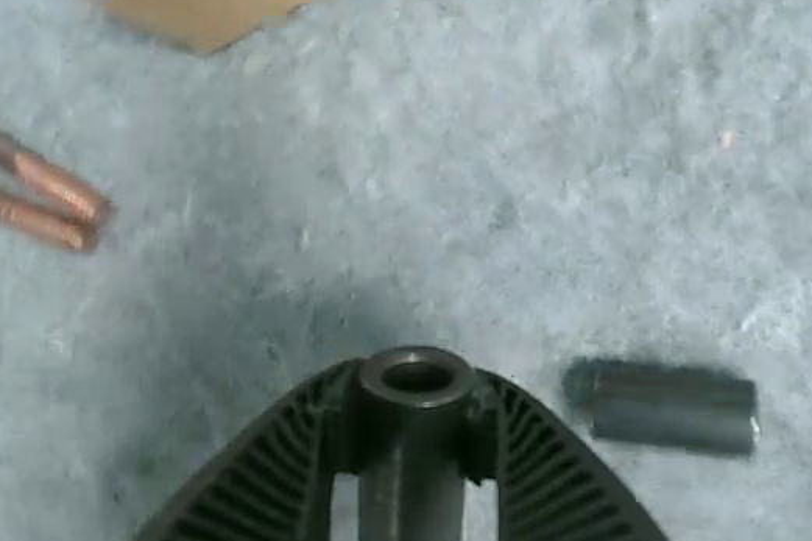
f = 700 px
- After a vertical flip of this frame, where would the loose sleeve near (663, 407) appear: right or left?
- right
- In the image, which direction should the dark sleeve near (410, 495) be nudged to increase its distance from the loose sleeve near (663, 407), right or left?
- left
